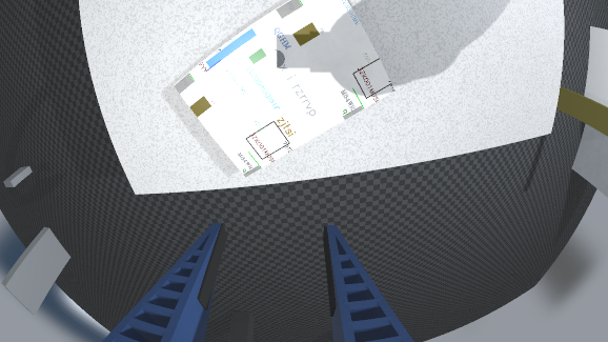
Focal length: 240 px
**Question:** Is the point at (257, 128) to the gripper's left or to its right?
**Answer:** Left.

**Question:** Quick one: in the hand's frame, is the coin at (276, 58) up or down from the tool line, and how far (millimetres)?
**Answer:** Up by 38 mm.

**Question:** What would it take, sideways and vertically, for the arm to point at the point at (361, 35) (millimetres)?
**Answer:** Right by 82 mm / up by 67 mm.

